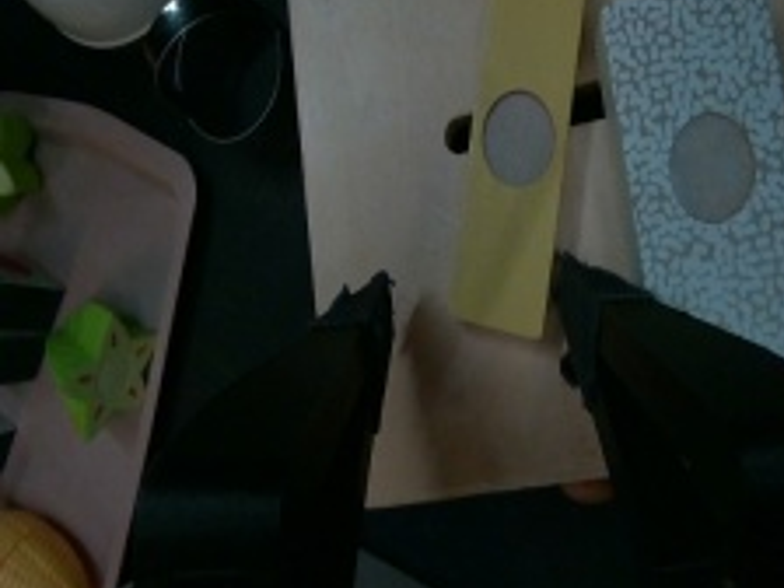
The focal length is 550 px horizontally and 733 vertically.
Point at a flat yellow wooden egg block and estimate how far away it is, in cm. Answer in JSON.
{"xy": [516, 145], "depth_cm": 14.5}
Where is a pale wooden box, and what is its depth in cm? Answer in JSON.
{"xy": [379, 134], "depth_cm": 16.2}
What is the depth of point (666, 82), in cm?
12.7
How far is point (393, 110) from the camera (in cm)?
16.2
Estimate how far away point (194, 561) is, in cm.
7.0
